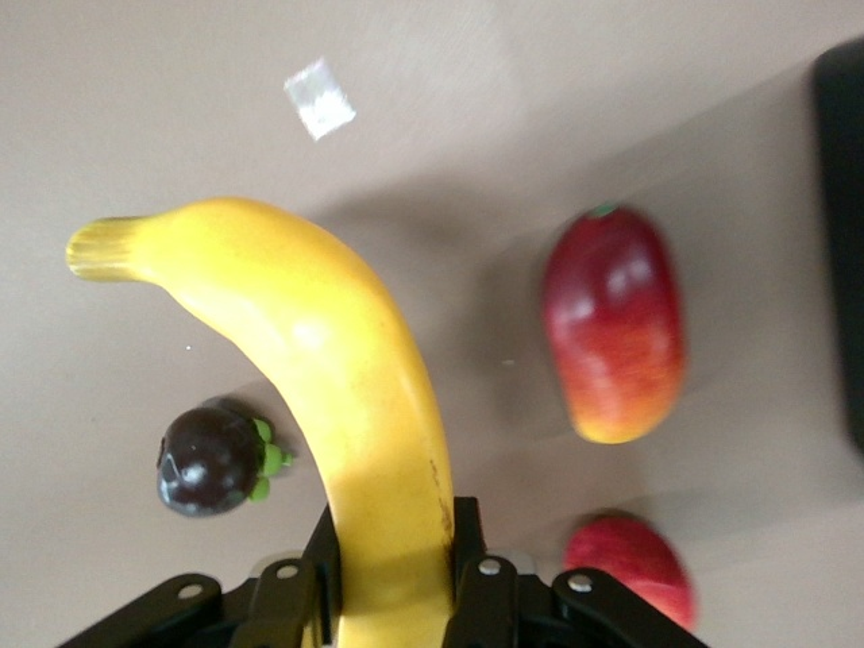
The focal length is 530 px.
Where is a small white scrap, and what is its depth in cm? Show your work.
Location: (319, 96)
Endpoints: (297, 113), (341, 86)
Apparent span = √((341 − 297)² + (113 − 86)²) = 52 px
Actual span ≈ 2.5 cm
Distance = focal length × actual span / apparent span = 530 × 2.5 / 52 = 25.5 cm
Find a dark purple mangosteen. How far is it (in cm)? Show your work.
Location: (209, 463)
Endpoints: (198, 406), (237, 506)
Apparent span = √((237 − 198)² + (506 − 406)²) = 107 px
Actual span ≈ 6.1 cm
Distance = focal length × actual span / apparent span = 530 × 6.1 / 107 = 30.2 cm
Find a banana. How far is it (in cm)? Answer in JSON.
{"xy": [319, 392], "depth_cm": 12.0}
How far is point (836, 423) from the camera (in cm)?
29.7
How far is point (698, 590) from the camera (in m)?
0.351
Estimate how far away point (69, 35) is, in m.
0.249
